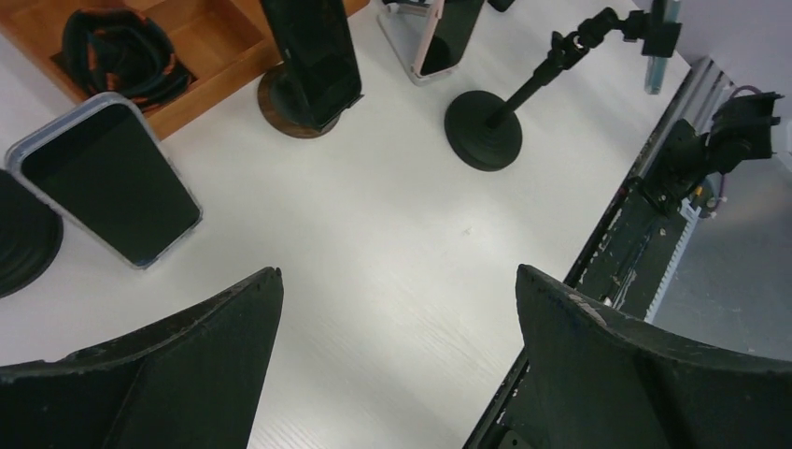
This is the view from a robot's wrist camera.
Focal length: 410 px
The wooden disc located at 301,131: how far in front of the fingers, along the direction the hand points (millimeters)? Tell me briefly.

279 mm.

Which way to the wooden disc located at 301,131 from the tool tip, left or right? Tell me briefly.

Hmm, left.

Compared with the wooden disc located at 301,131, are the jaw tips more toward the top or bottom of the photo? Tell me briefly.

The jaw tips are closer to the bottom edge than the wooden disc located at 301,131.

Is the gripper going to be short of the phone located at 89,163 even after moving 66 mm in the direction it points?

Yes.

